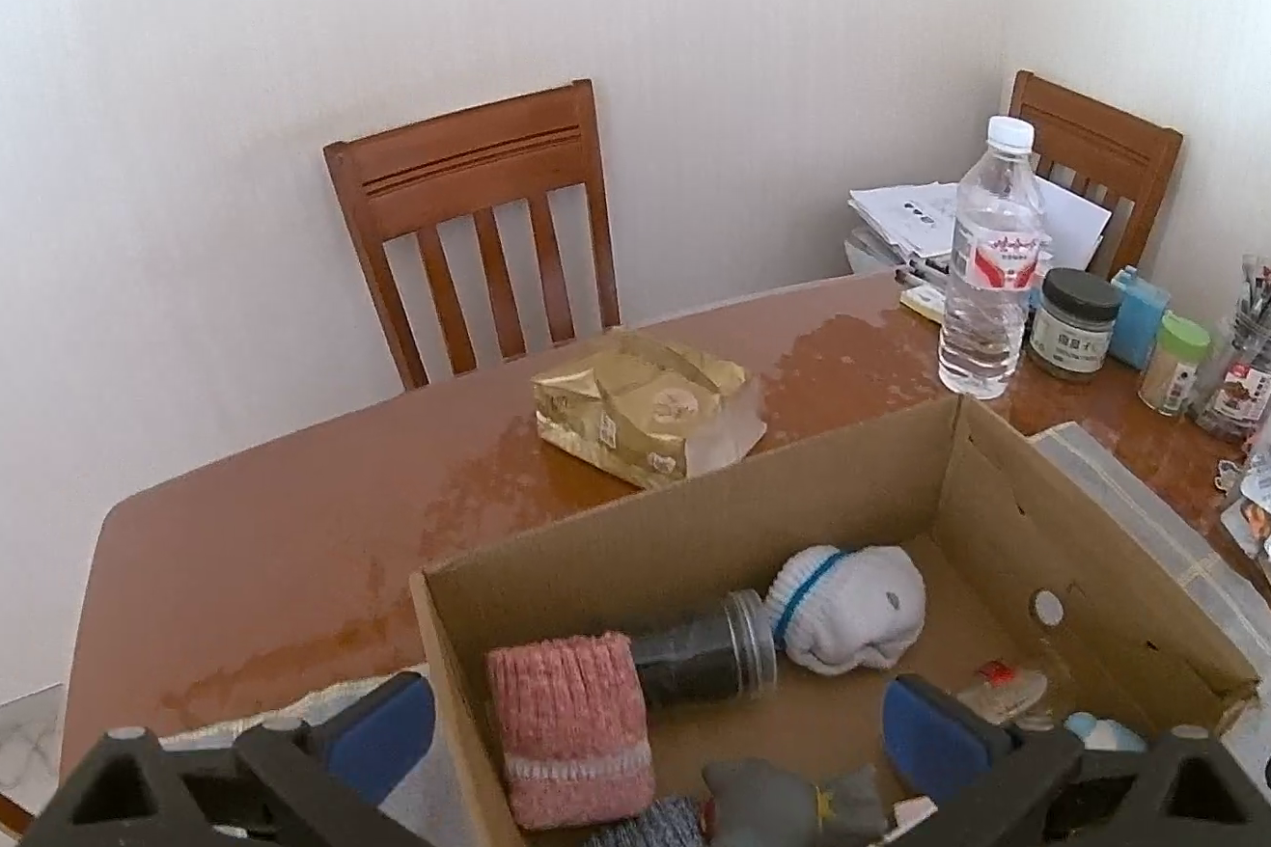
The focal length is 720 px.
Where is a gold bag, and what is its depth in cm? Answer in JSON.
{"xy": [649, 411], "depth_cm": 43.5}
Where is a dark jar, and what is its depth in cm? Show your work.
Position in the image: (703, 658)
Edges: (694, 617), (719, 699)
Apparent size = sqrt((719 - 694)^2 + (699 - 617)^2) = 86 px
Real size ≈ 4.0 cm
Distance from the camera = focal length * real size / apparent size = 720 * 4.0 / 86 = 33.5 cm
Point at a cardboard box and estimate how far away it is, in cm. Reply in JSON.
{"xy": [1103, 527], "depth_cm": 28.4}
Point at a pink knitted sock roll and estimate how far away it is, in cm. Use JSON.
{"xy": [571, 724], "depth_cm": 27.3}
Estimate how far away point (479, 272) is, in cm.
99.5
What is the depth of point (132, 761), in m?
0.07
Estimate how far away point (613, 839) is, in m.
0.28
